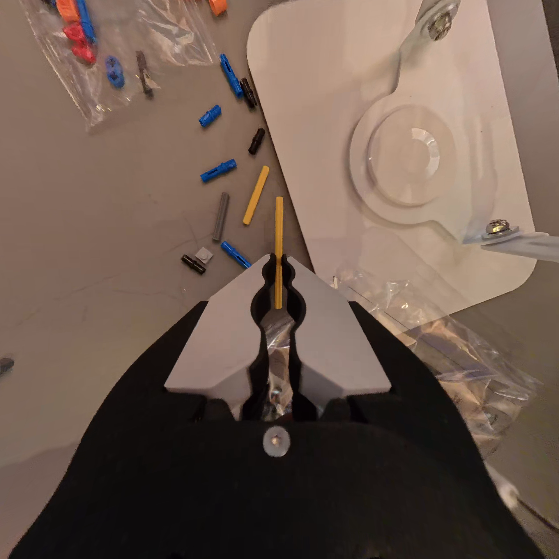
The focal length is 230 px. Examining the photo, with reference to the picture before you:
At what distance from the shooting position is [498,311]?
0.181 m

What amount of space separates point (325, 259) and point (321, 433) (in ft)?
0.401

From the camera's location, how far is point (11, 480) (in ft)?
0.495

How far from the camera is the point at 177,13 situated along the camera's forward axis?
0.469 ft

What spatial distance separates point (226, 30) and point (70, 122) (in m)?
0.111

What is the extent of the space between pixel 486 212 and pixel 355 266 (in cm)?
10.3

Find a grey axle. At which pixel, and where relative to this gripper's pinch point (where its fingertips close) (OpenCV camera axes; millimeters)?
(221, 216), offset (-38, -26, -1)

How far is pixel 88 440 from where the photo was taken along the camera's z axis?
0.173 ft

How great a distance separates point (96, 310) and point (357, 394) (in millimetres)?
164

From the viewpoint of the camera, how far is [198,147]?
0.151 meters

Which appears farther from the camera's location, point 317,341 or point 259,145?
point 259,145

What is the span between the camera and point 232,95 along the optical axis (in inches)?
5.92

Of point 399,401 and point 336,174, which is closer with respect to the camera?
point 399,401

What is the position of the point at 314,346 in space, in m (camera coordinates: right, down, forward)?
(0.011, 0.022, 0.076)

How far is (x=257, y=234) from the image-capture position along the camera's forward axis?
6.25 inches

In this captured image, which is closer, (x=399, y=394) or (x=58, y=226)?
(x=399, y=394)

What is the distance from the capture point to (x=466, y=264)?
171mm

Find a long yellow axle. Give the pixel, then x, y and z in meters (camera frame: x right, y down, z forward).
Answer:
[278, 224], at (0.000, -0.035, 0.147)

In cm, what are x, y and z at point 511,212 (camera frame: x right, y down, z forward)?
(17.0, -4.9, 17.2)
